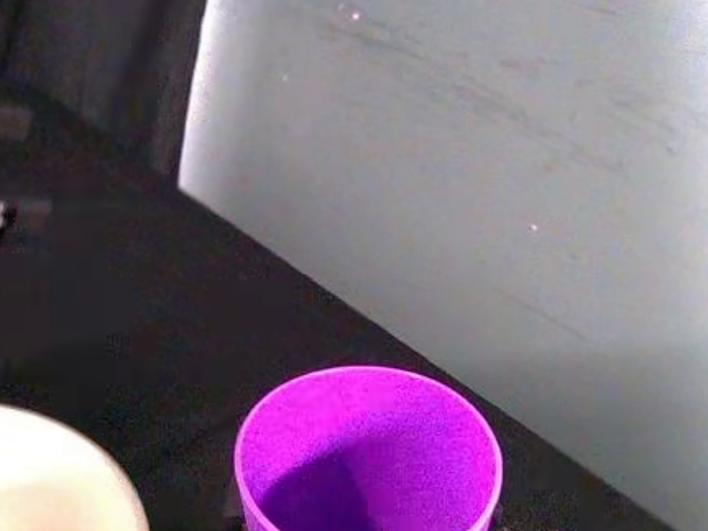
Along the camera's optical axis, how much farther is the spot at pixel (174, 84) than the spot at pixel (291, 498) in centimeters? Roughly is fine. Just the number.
74

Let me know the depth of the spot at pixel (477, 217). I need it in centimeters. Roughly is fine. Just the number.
79

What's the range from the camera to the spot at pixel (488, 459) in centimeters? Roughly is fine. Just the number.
14

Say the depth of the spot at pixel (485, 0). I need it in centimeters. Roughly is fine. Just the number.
73

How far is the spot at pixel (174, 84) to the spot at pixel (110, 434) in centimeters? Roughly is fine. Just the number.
67

